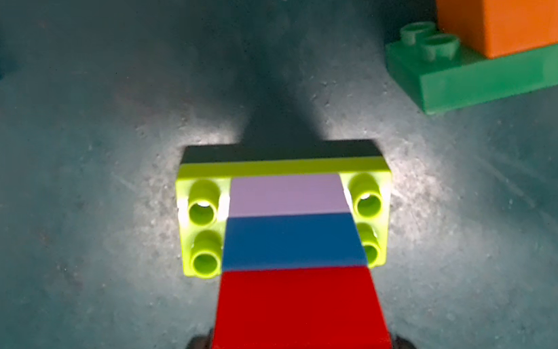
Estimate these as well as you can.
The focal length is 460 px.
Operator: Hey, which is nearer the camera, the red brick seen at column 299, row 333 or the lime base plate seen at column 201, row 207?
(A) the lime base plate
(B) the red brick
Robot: (B)
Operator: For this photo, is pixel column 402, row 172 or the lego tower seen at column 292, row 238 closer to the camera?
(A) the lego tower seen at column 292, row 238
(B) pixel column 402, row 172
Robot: (A)
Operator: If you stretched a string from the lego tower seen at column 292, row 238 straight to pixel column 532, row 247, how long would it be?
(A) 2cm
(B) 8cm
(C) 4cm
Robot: (B)
